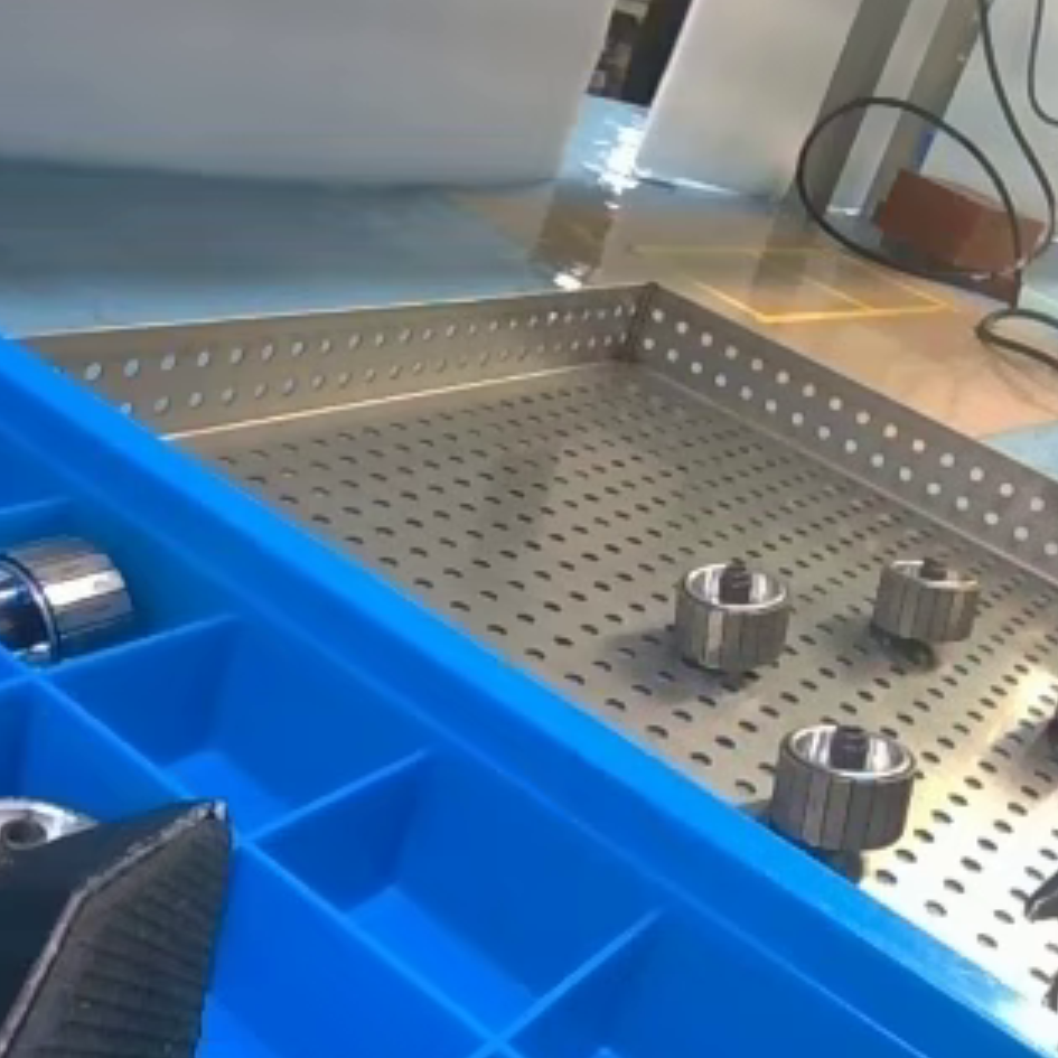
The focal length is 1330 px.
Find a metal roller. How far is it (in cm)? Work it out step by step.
Location: (841, 784)
Edge pixels: (773, 776), (908, 803)
Apparent size = sqrt((908 - 773)^2 + (803 - 776)^2) = 138 px
Real size: about 3.5 cm
Distance from the camera = focal length * real size / apparent size = 1330 * 3.5 / 138 = 33.7 cm
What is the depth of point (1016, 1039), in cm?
20.3
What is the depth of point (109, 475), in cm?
29.3
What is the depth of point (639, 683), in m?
0.40
